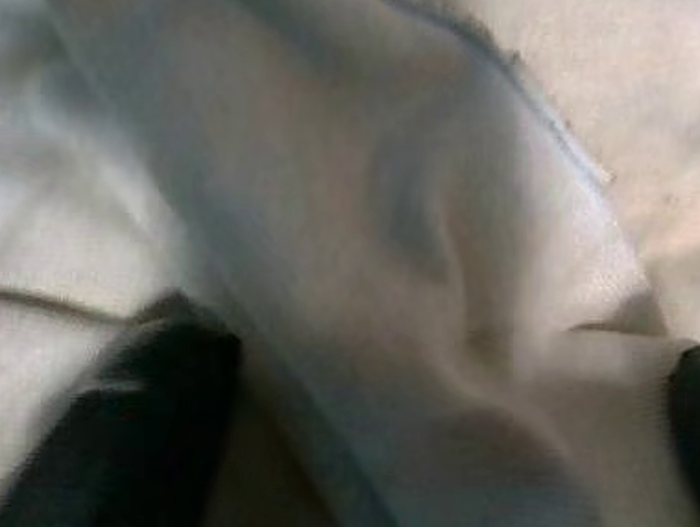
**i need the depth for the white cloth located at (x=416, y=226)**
9.1 cm

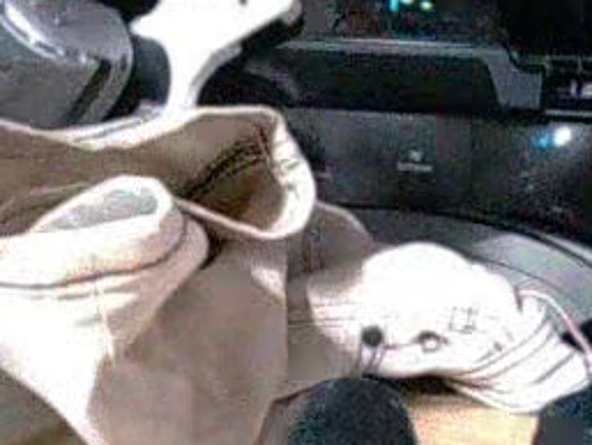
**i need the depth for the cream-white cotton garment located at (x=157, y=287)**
25.1 cm

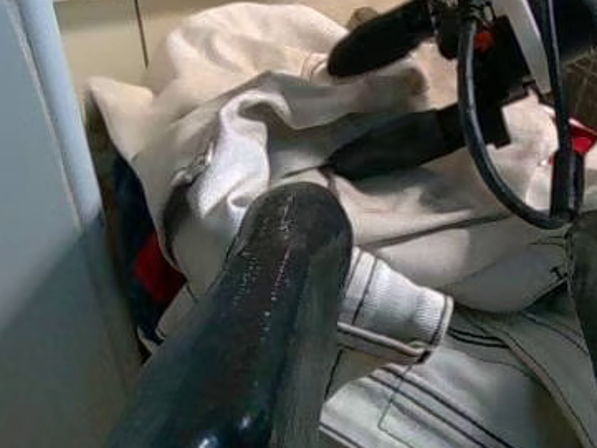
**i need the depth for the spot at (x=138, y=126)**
36.0 cm

